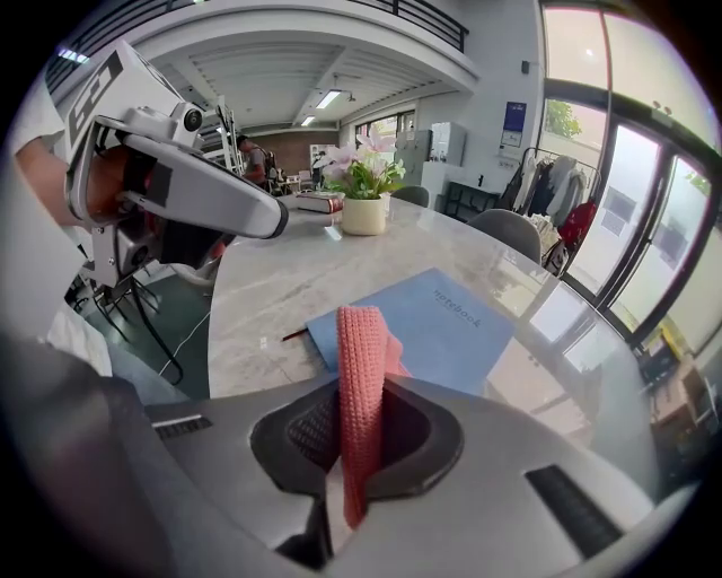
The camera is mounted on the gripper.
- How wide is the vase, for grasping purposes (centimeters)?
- ~9.6 cm
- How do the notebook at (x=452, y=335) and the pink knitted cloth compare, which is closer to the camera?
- the pink knitted cloth
